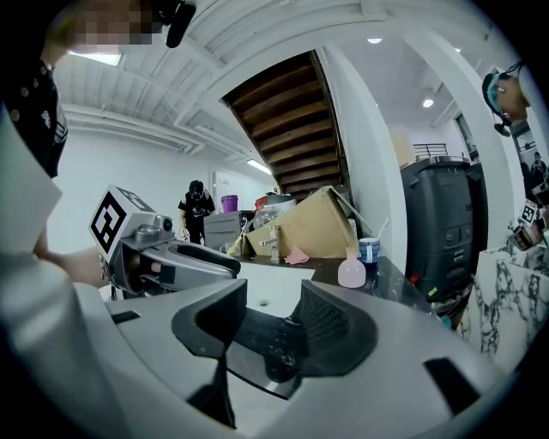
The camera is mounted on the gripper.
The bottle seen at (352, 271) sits 0.304 m from the camera.
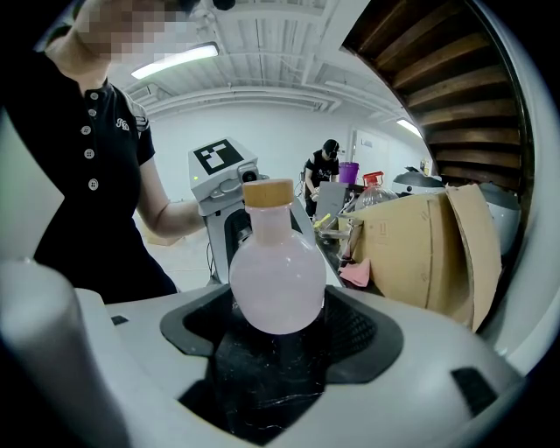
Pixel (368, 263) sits 0.381 m from the camera.
